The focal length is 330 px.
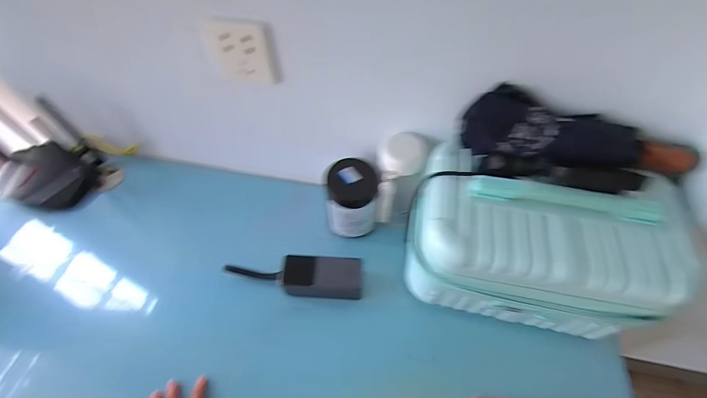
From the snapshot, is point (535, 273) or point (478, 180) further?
point (478, 180)

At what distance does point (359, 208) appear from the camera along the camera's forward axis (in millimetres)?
552

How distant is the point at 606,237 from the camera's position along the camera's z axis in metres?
0.387

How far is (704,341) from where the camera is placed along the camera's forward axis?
34.47 inches

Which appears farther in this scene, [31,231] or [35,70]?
[31,231]

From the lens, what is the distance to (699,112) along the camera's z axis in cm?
42.9

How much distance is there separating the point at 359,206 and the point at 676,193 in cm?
42.3

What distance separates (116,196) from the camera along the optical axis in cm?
70.8

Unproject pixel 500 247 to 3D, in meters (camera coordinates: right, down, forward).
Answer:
(0.169, 0.055, 0.382)

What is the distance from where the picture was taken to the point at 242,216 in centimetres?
107.4

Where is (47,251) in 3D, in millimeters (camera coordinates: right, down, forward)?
(-962, 165, 1046)

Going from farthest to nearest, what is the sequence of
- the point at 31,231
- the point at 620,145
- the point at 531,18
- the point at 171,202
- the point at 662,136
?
the point at 31,231
the point at 171,202
the point at 531,18
the point at 662,136
the point at 620,145

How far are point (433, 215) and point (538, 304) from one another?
0.174 meters

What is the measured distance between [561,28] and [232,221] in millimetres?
962

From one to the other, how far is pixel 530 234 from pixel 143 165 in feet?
2.482

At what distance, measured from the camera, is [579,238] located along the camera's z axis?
386mm

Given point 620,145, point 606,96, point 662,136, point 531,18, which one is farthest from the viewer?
point 531,18

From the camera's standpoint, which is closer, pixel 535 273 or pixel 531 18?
pixel 535 273

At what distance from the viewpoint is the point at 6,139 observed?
0.772 m

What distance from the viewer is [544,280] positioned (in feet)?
1.236

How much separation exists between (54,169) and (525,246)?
81.6cm

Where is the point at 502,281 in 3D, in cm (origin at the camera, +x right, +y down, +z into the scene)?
(17.5, 9.7, 39.2)

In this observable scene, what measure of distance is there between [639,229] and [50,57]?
36.17 inches
